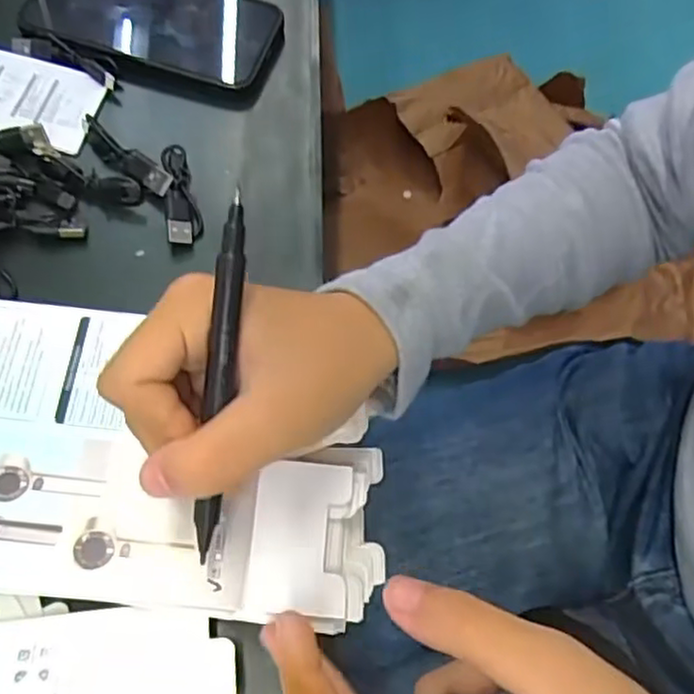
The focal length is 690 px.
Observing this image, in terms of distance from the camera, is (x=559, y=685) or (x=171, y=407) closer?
(x=559, y=685)

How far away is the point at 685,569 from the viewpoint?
0.376m

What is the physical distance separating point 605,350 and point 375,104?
837 millimetres

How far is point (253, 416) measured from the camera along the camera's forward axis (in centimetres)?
21.8

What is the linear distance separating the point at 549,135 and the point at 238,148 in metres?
1.021

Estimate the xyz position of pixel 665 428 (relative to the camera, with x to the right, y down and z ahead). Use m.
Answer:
(0.185, 0.048, 0.419)

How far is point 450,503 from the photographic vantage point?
1.297 feet

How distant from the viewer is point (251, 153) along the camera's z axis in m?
0.380

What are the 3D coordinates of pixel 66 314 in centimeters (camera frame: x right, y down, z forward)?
(-12.2, -1.4, 28.9)

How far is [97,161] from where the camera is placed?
374 mm

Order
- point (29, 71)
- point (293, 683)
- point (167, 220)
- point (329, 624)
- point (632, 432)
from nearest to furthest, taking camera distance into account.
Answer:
1. point (293, 683)
2. point (329, 624)
3. point (167, 220)
4. point (29, 71)
5. point (632, 432)

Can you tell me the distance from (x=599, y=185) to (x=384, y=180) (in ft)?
3.064

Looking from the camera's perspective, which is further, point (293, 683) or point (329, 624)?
point (329, 624)

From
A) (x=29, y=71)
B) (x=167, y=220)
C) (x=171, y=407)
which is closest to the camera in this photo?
(x=171, y=407)

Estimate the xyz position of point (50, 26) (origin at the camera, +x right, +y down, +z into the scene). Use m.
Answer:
(-0.176, -0.189, 0.391)

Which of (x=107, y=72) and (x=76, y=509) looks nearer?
(x=76, y=509)

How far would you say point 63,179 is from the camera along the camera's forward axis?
0.354 m

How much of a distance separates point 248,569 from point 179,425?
7.0cm

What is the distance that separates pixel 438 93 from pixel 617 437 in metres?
0.929

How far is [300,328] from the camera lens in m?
0.236

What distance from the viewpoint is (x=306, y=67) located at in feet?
1.319

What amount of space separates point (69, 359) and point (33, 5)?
247 mm

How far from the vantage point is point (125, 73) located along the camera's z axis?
0.392 metres
